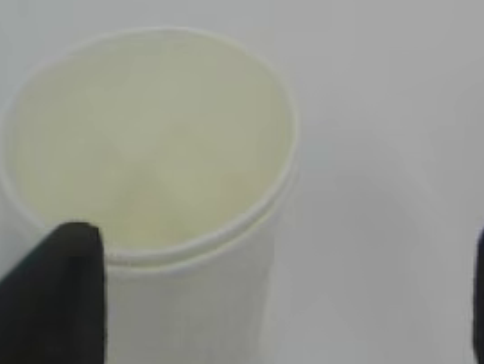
Need depth of the paper cup at (151, 210) from the camera.
A) 24.6 cm
B) 16.1 cm
A)
In this image, which is closer: the point at (155, 17) or the point at (260, 217)?
A) the point at (260, 217)
B) the point at (155, 17)
A)
Looking at this photo, would you say the point at (463, 165) is nearer to the camera than the point at (22, 4)?
A) Yes
B) No
A)
What's the distance between the paper cup at (151, 210) and the point at (463, 165)?
A) 12.2 cm
B) 22.9 cm
C) 6.5 cm
A)
At what distance from the camera does the point at (230, 345) appear?
A) 21.3 cm
B) 76.2 cm
C) 40.3 cm
A)
Could you estimate how far the point at (142, 126) is from the camera?
A) 10.6 cm
B) 23.0 cm
C) 33.7 cm
D) 15.6 cm
B)
